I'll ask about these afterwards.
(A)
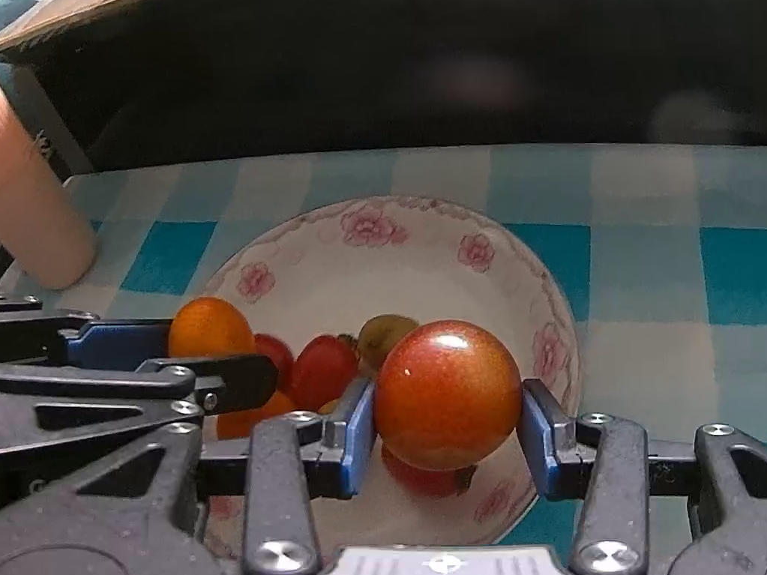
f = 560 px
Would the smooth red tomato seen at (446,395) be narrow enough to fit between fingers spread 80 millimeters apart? yes
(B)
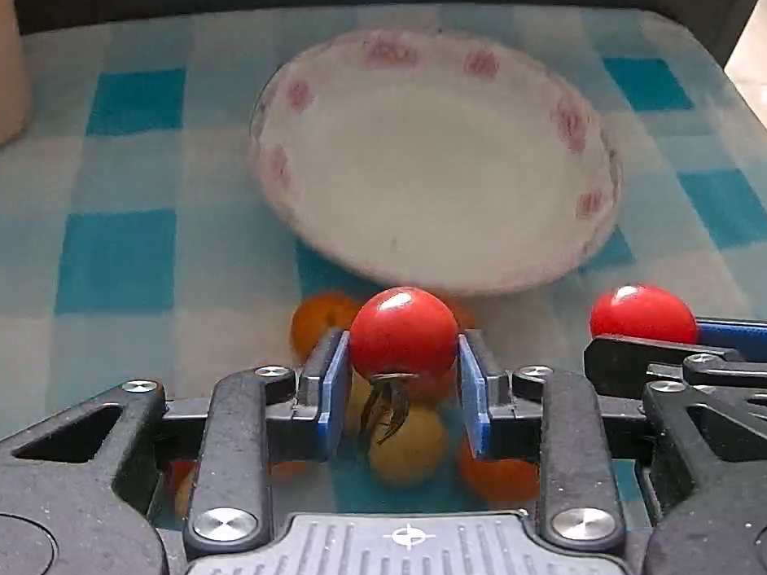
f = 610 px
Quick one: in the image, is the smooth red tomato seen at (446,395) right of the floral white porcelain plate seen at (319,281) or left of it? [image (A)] right
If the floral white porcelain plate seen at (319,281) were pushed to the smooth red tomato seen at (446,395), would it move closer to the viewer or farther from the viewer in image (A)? closer
